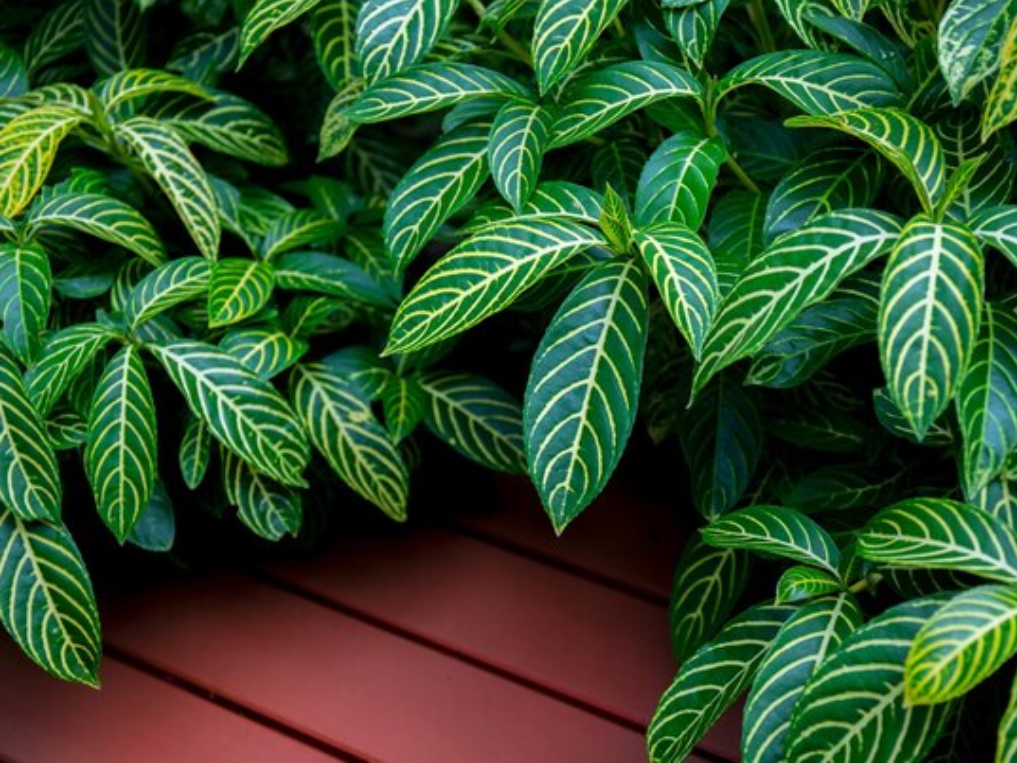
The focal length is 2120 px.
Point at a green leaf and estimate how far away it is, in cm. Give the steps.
Pixel: (586, 389)
Endpoints: (557, 532), (618, 260)
Apparent span = √((618 − 557)² + (532 − 260)²) = 279 px
Actual span ≈ 19.0 cm
Distance from the camera = focal length × actual span / apparent span = 2120 × 19.0 / 279 = 144.4 cm
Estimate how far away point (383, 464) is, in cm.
164.1
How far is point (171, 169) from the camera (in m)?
1.626
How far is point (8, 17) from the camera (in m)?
1.887
